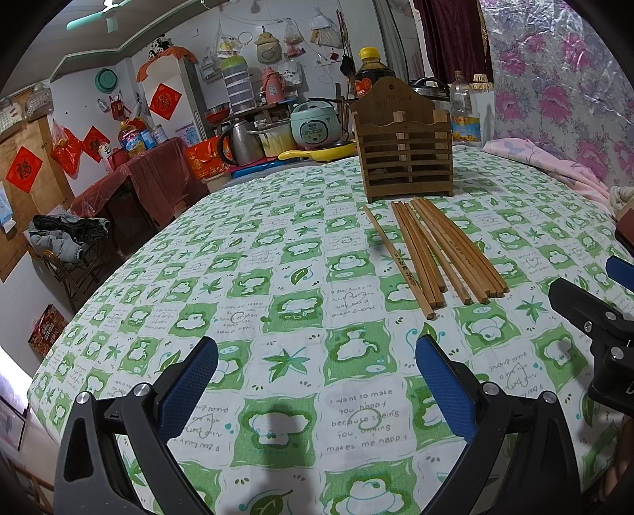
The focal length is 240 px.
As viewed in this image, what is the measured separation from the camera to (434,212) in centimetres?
28.1

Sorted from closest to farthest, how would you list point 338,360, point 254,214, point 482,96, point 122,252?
point 338,360 → point 254,214 → point 482,96 → point 122,252

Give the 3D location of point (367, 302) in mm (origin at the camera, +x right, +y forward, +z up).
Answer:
(37, 182, -25)

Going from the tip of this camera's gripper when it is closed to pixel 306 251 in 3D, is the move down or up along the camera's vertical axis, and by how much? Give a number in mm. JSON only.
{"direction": "up", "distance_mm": 55}

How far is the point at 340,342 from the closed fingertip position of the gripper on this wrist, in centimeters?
3.1

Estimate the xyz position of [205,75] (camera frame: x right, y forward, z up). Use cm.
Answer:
(-119.6, 175.8, 207.0)

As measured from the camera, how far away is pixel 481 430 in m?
0.046

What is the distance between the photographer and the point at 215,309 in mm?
205

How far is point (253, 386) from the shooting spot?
0.135m

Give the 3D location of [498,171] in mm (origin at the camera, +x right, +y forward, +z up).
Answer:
(401, 400, 219)

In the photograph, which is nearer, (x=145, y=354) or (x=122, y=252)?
(x=145, y=354)

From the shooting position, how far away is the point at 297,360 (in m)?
0.148

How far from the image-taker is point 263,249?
287 millimetres

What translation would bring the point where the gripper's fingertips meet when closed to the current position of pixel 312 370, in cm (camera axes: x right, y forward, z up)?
(-0.3, 1.0, -2.6)

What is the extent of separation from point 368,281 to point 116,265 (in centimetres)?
232.9

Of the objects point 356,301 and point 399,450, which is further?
point 356,301

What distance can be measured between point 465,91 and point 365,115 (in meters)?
0.633

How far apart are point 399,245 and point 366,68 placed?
12.58 inches

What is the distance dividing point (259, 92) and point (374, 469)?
8.437 feet

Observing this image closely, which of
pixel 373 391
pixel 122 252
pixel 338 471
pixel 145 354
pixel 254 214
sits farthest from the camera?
pixel 122 252

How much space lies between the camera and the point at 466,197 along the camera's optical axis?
1.019 ft

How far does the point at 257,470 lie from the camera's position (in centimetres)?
8.9

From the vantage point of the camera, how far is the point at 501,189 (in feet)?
1.053

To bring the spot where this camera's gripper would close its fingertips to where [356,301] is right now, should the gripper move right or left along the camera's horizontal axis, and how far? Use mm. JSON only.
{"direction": "right", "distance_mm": 29}

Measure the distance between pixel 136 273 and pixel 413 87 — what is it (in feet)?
3.858

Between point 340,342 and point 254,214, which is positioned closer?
point 340,342

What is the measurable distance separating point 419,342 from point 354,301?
0.082m
